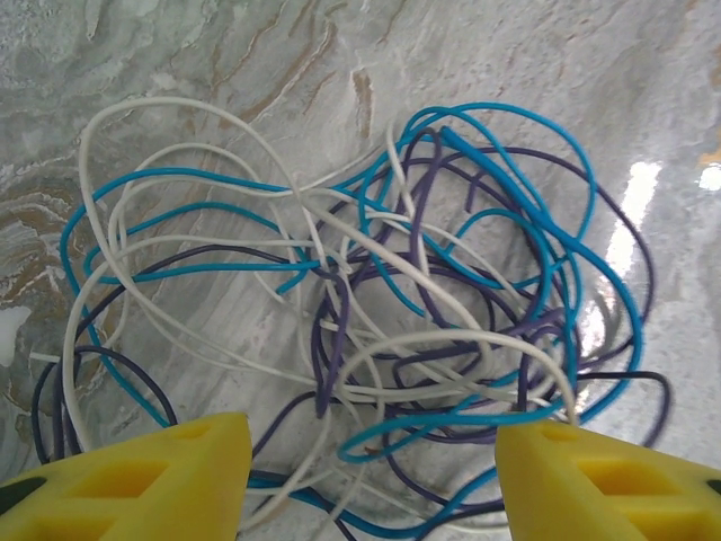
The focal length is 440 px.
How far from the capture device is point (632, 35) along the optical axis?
0.474ft

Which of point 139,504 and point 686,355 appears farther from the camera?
point 686,355

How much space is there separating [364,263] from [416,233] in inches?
0.88

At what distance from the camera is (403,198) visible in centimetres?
13.9

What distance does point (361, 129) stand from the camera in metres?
0.148

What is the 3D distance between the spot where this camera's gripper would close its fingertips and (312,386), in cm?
5.3

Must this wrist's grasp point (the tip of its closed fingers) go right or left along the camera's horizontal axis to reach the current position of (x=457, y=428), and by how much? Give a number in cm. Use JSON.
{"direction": "right", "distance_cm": 2.7}

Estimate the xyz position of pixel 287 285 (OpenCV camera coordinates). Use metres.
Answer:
(-0.025, 0.005, 0.143)

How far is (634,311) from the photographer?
0.431 feet

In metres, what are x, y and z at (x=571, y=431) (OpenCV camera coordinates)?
(0.038, 0.029, 0.080)

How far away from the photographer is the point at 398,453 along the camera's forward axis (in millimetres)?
140

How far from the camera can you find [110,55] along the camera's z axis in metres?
0.157

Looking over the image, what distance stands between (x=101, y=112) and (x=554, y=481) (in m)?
0.175

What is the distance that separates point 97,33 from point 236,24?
0.168ft

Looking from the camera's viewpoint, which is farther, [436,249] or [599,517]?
[436,249]

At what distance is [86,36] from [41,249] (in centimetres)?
7.8

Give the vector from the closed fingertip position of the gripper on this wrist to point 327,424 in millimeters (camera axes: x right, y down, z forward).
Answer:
(-14, 14, 48)

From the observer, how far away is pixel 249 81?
0.500 ft

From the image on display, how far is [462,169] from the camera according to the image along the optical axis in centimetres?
14.5

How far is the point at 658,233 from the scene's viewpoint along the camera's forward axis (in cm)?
13.9

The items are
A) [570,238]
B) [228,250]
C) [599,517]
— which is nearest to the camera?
[599,517]

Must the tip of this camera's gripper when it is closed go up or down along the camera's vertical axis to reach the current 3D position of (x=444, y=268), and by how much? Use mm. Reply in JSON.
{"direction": "up", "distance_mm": 36}

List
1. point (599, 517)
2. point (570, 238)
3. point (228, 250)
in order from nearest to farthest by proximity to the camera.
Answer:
1. point (599, 517)
2. point (570, 238)
3. point (228, 250)

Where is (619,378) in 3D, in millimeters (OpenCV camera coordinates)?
(77, 33, 133)

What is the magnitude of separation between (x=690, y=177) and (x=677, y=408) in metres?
0.073

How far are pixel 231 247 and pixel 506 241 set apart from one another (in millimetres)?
90
